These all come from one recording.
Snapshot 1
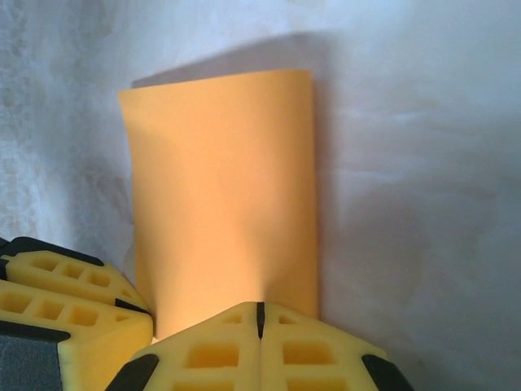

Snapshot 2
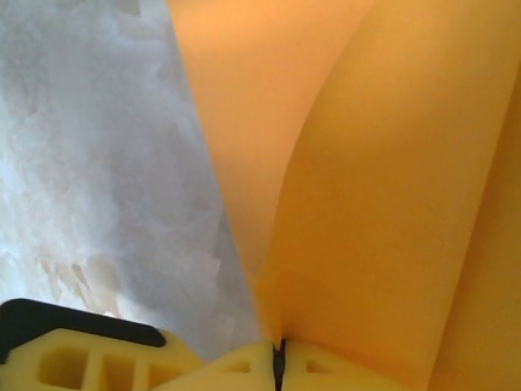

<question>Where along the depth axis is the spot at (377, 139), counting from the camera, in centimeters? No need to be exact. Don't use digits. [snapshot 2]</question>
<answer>eight centimetres</answer>
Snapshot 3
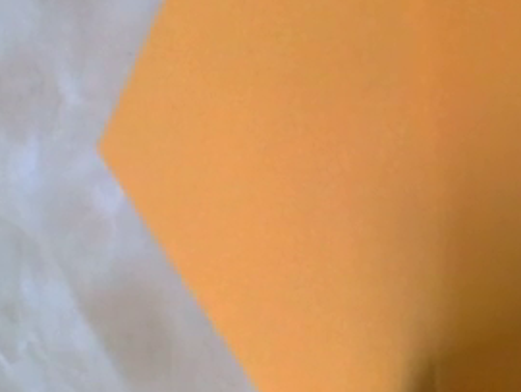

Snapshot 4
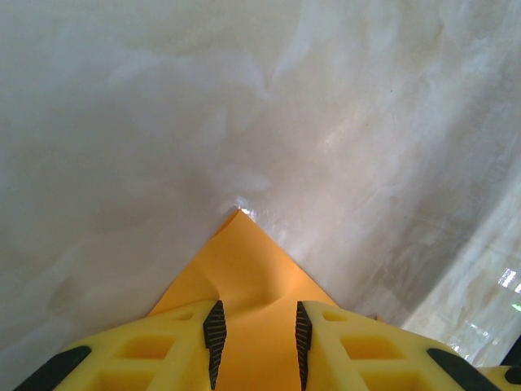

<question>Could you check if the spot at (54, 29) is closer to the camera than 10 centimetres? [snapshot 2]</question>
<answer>no</answer>
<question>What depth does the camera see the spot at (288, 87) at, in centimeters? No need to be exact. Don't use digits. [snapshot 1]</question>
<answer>eight centimetres</answer>
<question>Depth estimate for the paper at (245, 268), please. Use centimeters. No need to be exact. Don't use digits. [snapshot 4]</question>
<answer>nine centimetres</answer>
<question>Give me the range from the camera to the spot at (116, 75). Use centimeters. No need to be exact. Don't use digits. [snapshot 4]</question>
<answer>six centimetres</answer>
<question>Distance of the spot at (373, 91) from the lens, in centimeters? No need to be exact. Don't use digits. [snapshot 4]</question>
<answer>ten centimetres</answer>
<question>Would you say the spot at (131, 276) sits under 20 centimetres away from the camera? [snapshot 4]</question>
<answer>yes</answer>
